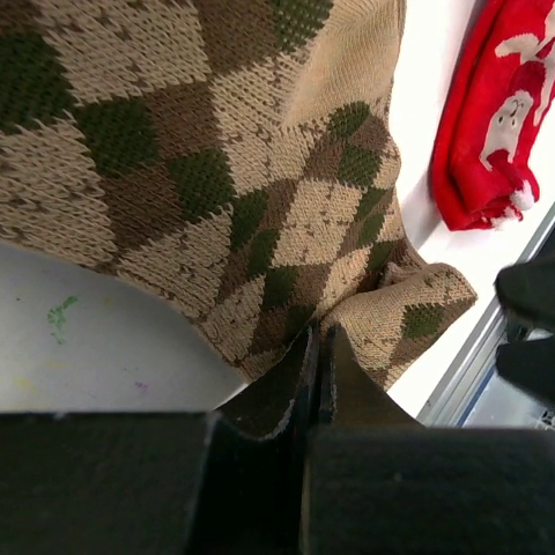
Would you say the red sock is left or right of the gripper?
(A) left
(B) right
B
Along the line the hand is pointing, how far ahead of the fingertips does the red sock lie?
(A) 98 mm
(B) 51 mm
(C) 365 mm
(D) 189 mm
A
